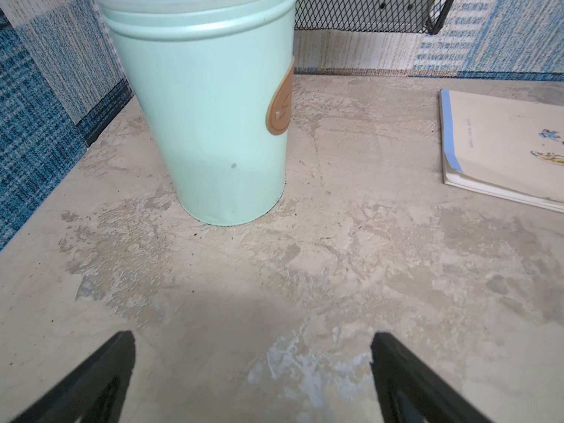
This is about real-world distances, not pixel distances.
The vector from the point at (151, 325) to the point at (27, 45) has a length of 33.4 centimetres.
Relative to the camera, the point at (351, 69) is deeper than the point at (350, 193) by 14.3 centimetres.
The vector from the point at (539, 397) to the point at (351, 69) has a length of 37.0 centimetres.
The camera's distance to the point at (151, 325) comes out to 15.9 centimetres.
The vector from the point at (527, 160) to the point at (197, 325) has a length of 31.9 centimetres.
